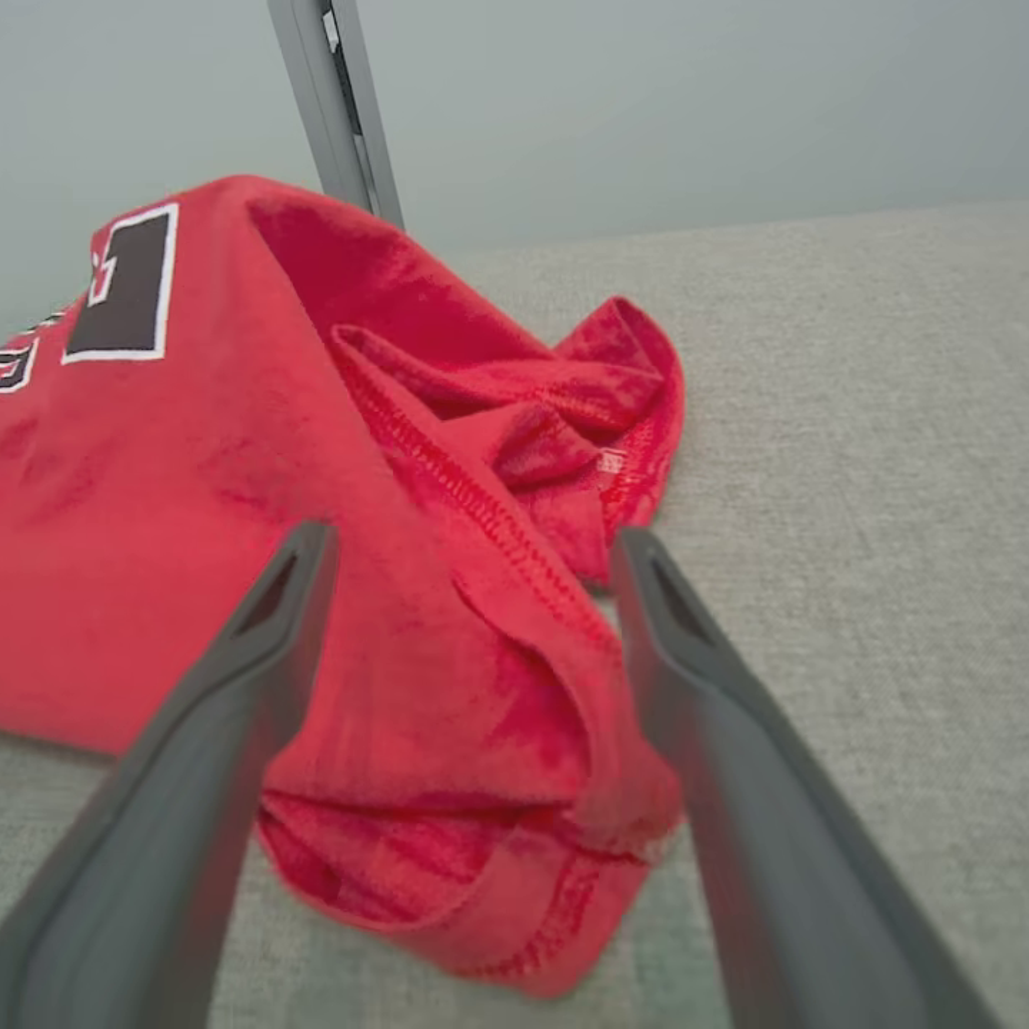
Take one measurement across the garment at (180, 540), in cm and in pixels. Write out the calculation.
Actual size ≈ 13.5 cm
Edges: (98, 749), (316, 194)
Apparent size = √((316 - 98)² + (749 - 194)²) = 596 px
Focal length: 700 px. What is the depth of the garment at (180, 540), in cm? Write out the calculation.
Depth = focal length × actual size / apparent size = 700 × 13.5 / 596 = 15.9 cm
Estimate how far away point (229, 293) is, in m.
0.157
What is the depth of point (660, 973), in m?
0.112
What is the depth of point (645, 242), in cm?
33.3
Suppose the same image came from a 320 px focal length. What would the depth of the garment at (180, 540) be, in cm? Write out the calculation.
Depth = focal length × actual size / apparent size = 320 × 13.5 / 596 = 7.2 cm
